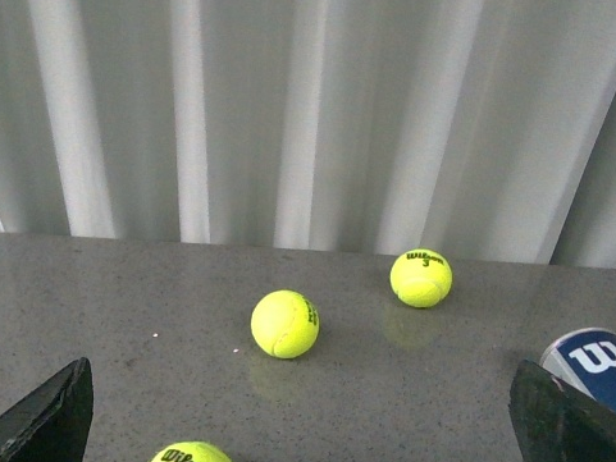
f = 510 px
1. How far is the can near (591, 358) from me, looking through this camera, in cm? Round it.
37 centimeters
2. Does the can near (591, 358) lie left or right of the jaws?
right
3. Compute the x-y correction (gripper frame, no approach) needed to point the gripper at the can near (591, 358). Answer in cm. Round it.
right 24 centimeters and down 17 centimeters
